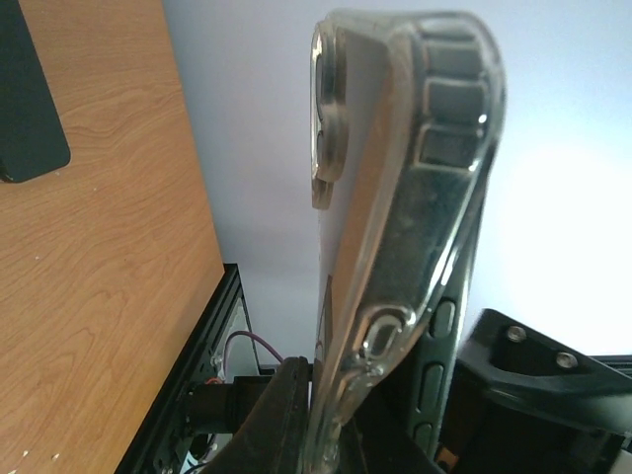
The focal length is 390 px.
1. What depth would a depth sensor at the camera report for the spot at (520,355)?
About 16.6 cm.
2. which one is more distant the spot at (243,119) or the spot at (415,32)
The spot at (243,119).
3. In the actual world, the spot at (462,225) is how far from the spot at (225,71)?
About 65.1 cm.
